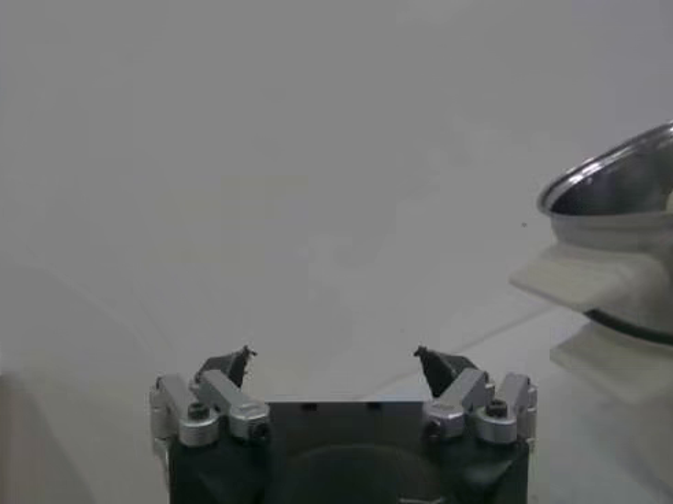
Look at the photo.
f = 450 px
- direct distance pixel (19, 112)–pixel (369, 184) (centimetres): 46.1
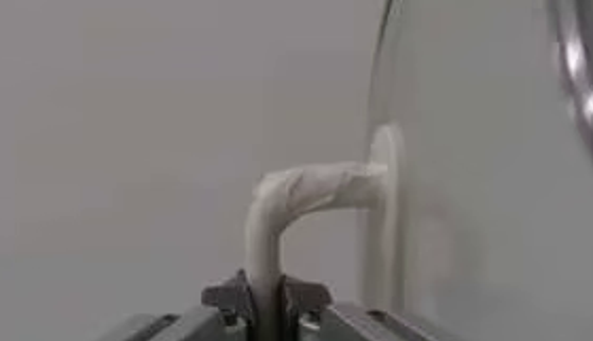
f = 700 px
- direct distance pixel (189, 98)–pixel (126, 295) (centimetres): 16.4
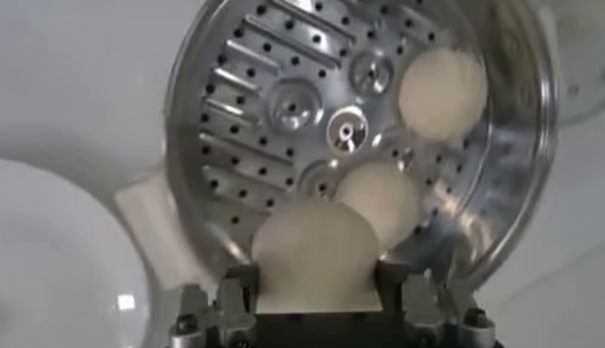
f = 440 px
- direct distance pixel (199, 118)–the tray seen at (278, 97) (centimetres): 6.5
